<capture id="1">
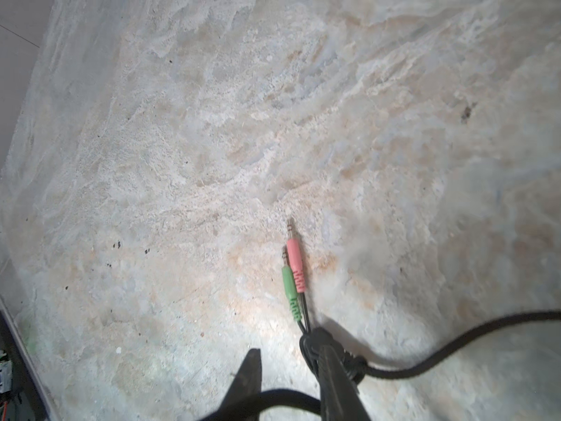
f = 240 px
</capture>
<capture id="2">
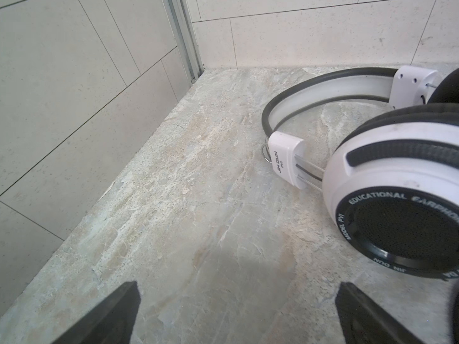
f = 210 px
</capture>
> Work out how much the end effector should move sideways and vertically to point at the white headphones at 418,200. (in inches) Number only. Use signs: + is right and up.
3.4, 1.3
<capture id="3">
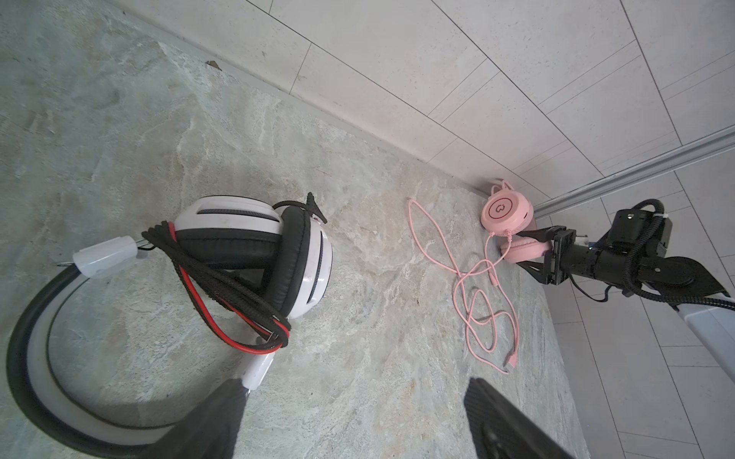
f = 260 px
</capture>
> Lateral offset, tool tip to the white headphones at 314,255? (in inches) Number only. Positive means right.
-1.3
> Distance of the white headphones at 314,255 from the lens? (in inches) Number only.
8.8
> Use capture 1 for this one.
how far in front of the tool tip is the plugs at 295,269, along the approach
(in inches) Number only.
2.8
